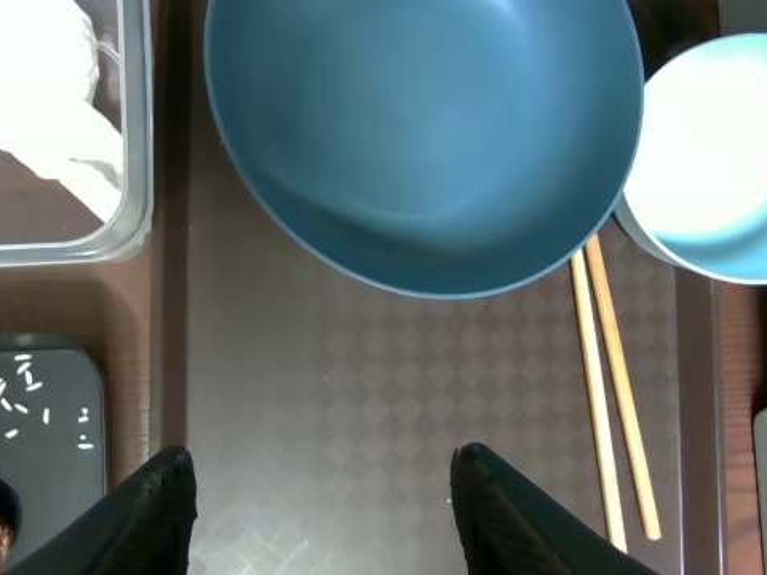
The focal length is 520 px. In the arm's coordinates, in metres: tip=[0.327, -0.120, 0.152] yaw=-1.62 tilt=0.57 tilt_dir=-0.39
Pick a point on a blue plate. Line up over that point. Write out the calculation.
Blue plate: at (429, 118)
Spot straight below the gripper: (252, 381)
Error right in the picture: about 0.088 m
Error up in the picture: about 0.137 m
Picture right, in the arm's axes = (cos(yaw), sin(yaw)) = (cos(-1.62), sin(-1.62)) = (-0.049, -0.999)
Picture up, in the arm's axes = (-sin(yaw), cos(yaw)) = (0.999, -0.049)
Move = error right * picture right + error up * picture up = 0.088 * (-0.049, -0.999) + 0.137 * (0.999, -0.049) = (0.133, -0.095) m
Goal = tip + move = (0.327, -0.120) + (0.133, -0.095) = (0.460, -0.215) m
Distance to move = sqrt(0.133^2 + (-0.095)^2) = 0.163 m
Lined up to begin with (within 0.02 m)? 0.163 >= 0.02, so no
